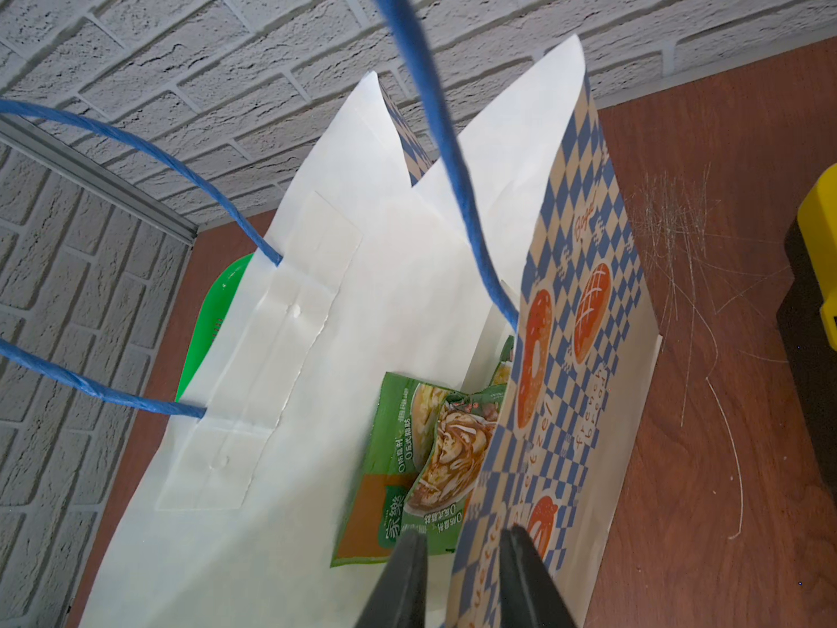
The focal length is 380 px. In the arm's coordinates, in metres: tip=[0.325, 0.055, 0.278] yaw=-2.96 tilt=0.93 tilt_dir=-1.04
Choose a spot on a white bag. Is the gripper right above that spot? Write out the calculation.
White bag: at (221, 599)
Going straight down, the gripper lands at: (470, 553)
Error right in the image: about -0.177 m
Error up in the image: about -0.035 m
Image right, in the arm's axes = (cos(yaw), sin(yaw)) = (cos(-2.96), sin(-2.96)) = (-0.984, -0.181)
Image up, in the arm's axes = (-sin(yaw), cos(yaw)) = (0.181, -0.984)
Move = error right * image right + error up * image up = -0.177 * (-0.984, -0.181) + (-0.035) * (0.181, -0.984) = (0.168, 0.066) m
Target = tip + move = (0.325, 0.055) + (0.168, 0.066) = (0.493, 0.121) m
Distance to move = sqrt(0.168^2 + 0.066^2) = 0.180 m
Lined up (within 0.02 m)? 0.180 >= 0.02, so no
